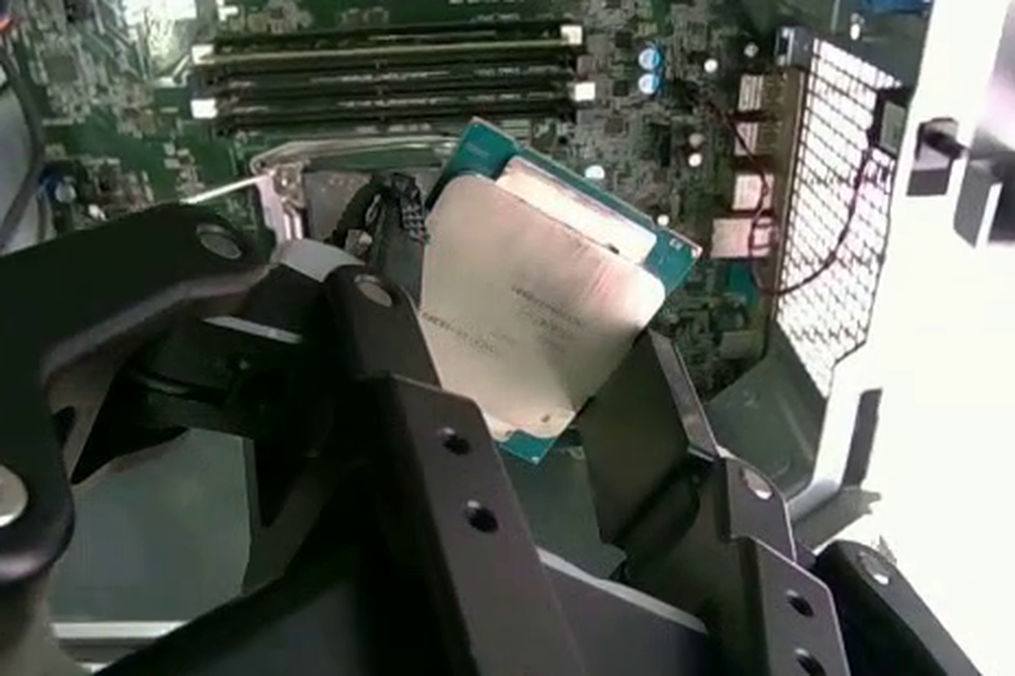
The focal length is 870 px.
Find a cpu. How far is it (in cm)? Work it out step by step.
Location: (537, 292)
Edge pixels: (425, 242), (621, 358)
Span in pixels = sqrt((621 - 425)^2 + (358 - 242)^2) = 228 px
Physical span ≈ 4.1 cm
Depth = focal length * physical span / span in pixels = 870 * 4.1 / 228 = 15.6 cm
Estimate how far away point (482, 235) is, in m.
0.144
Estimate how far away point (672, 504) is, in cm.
12.9
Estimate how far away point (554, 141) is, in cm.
35.7
